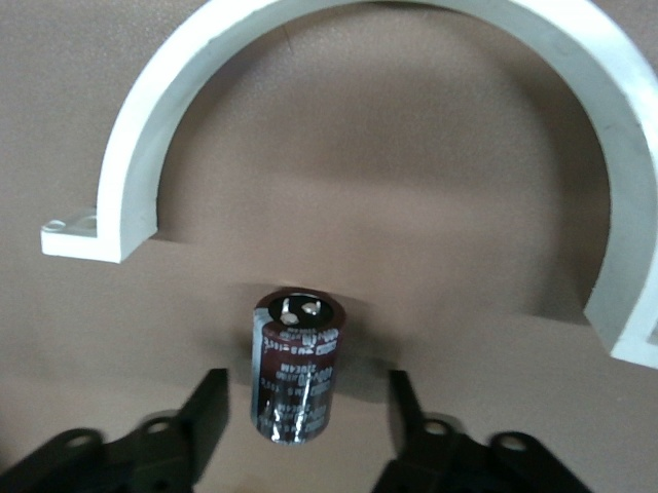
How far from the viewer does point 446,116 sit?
0.117 metres

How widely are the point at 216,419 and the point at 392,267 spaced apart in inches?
3.29

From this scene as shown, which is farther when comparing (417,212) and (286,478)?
(286,478)

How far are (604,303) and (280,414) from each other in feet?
0.361

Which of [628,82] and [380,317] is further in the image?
[380,317]

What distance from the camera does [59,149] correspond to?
0.431ft

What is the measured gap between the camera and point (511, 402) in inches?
6.16

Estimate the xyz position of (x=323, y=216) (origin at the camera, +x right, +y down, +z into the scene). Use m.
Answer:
(-0.003, -0.012, 0.133)

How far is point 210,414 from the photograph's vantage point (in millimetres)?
136

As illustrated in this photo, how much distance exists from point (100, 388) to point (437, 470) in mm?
152

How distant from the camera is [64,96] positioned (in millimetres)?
124

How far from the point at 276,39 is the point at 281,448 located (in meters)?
0.163

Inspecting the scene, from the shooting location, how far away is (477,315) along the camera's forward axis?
0.467 feet

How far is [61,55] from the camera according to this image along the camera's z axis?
0.392 ft

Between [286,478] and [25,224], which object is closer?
[25,224]

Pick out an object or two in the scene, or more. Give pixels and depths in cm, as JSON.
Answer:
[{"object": "bracket", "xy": [134, 164], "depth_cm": 11.0}, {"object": "capacitor", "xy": [296, 365], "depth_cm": 12.2}]

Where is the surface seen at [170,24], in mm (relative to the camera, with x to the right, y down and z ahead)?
(-47, -65, 113)

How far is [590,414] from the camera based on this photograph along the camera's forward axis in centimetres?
15.5
